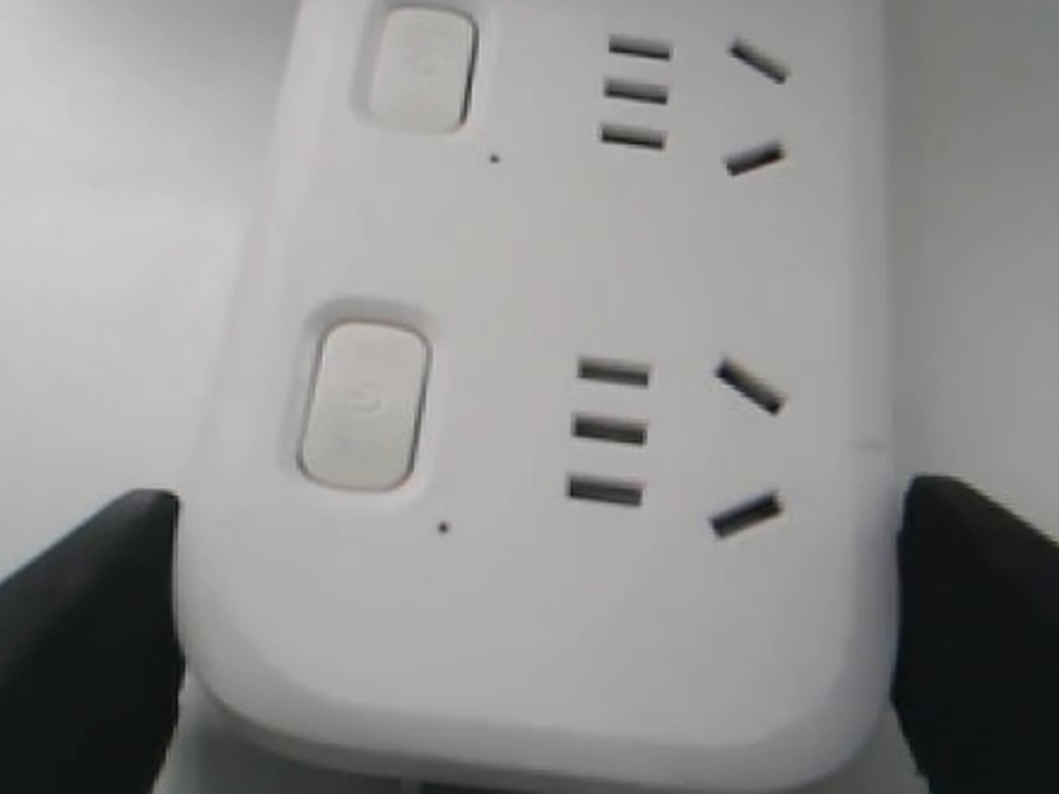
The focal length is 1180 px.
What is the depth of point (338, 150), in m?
0.129
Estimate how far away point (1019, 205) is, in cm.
17.0
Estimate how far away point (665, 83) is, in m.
0.137
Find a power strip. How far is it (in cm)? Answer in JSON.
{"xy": [540, 513], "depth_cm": 11.3}
